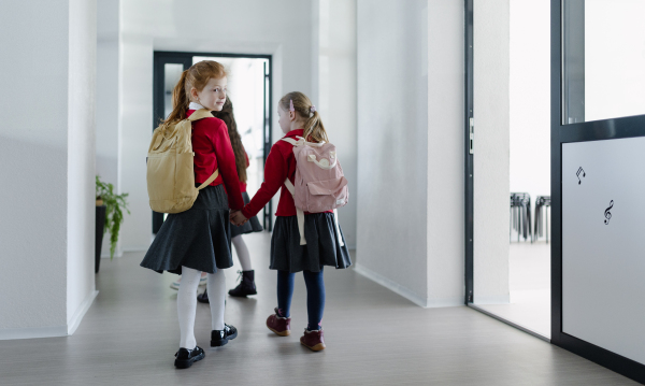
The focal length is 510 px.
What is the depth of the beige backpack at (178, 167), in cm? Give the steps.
Edge pixels: (182, 119), (182, 212)
Actual size ~ 34.5 cm
Apparent size = 212 - 119 = 93 px
Distance = focal length * actual size / apparent size = 510 * 34.5 / 93 = 189.2 cm
